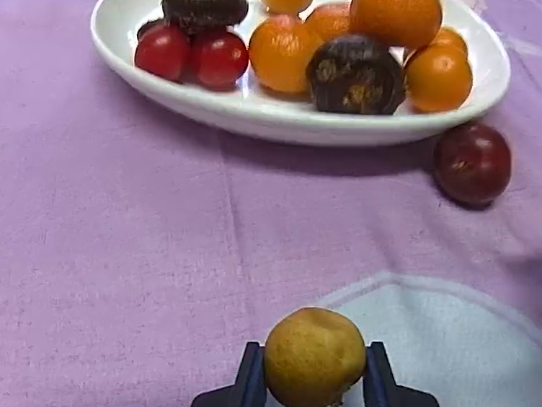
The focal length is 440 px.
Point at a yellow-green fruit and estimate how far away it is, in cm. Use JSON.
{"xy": [313, 353], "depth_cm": 10.8}
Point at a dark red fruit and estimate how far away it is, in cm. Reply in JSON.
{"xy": [473, 155], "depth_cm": 18.6}
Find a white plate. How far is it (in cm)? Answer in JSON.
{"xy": [253, 112], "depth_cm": 16.3}
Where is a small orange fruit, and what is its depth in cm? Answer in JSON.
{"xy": [393, 9], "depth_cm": 18.1}
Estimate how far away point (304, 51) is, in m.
0.196
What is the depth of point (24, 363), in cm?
12.7
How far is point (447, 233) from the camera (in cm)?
19.2
